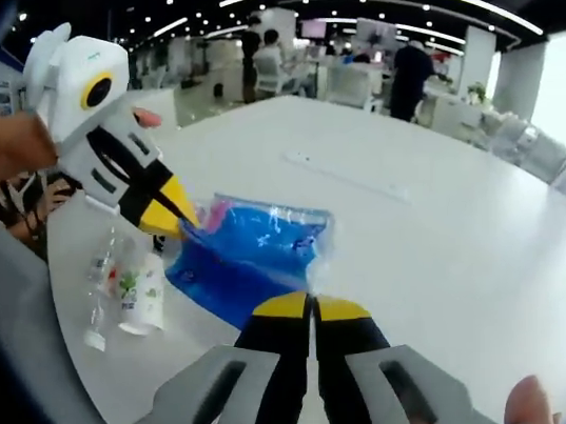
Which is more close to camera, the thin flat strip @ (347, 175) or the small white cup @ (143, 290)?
the small white cup
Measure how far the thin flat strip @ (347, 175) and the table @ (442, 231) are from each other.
about 22.5 cm
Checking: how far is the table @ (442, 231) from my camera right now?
about 30.9 cm
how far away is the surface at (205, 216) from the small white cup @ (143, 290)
about 11.0 cm
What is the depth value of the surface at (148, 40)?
about 317.1 cm
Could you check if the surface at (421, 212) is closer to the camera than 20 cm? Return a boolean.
false
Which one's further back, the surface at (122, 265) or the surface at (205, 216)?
the surface at (122, 265)
